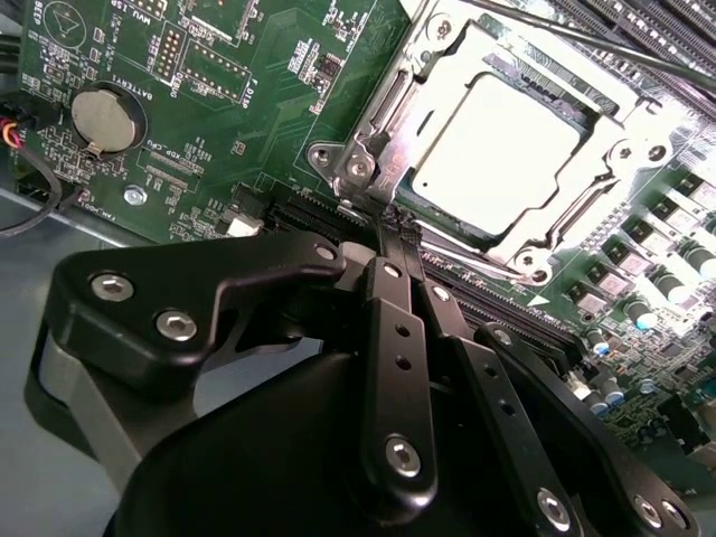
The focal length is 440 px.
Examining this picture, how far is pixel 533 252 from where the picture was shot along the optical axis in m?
0.157

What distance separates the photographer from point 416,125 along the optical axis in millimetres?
135

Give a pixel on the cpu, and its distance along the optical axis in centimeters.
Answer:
(498, 151), 13.8 centimeters

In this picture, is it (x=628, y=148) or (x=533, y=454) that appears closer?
(x=533, y=454)

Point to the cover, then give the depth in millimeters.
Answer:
(392,106), 133 millimeters

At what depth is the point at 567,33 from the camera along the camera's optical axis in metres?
0.123

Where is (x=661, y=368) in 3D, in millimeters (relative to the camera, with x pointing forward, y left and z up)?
(194, -135, -45)

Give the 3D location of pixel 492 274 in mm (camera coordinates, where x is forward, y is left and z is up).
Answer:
(170, -52, -3)

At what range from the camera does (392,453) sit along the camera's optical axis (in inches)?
2.49

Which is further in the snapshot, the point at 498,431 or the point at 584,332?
the point at 584,332

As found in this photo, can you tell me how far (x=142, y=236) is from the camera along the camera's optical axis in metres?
0.170

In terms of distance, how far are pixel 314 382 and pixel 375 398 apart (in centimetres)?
1.4

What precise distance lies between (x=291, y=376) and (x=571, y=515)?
0.161 feet

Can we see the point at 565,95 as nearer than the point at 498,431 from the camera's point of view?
No

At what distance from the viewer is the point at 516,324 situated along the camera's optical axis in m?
0.181

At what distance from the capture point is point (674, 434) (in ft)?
0.646

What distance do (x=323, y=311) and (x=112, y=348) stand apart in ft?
0.174

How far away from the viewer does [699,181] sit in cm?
14.3

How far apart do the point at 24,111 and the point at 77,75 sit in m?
0.019
